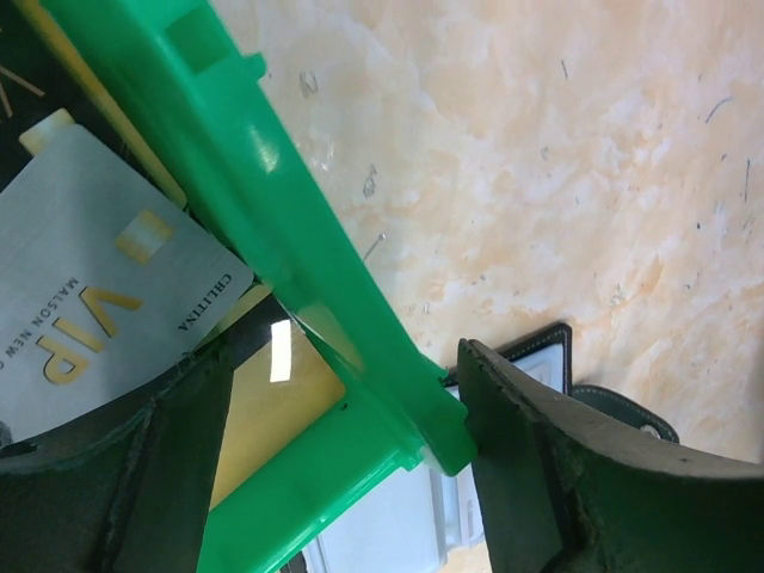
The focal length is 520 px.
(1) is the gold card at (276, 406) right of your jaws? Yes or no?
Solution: no
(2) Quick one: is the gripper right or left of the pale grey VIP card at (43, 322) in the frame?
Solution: right
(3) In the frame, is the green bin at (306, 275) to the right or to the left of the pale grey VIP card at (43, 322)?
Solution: right
